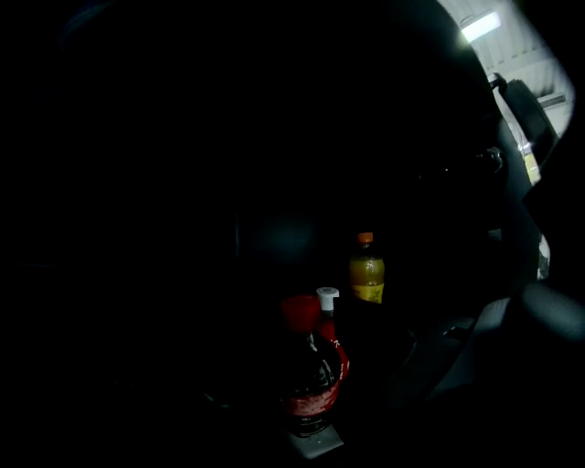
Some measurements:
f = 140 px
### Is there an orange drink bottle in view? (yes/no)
Yes

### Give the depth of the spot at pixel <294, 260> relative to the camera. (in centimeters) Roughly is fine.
27

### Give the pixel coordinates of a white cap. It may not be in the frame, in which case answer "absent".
<328, 307>

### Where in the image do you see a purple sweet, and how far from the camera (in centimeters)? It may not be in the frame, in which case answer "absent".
absent

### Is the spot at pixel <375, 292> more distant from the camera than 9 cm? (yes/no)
Yes

